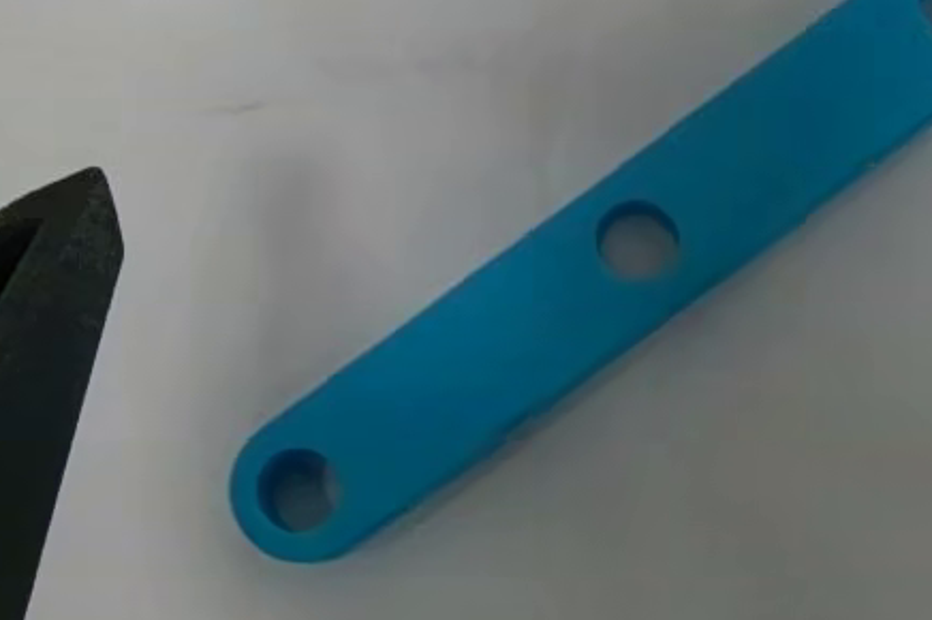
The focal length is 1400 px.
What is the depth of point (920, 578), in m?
0.17
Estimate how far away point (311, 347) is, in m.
0.18
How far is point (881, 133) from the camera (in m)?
0.17
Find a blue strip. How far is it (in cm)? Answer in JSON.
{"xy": [518, 334], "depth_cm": 16.6}
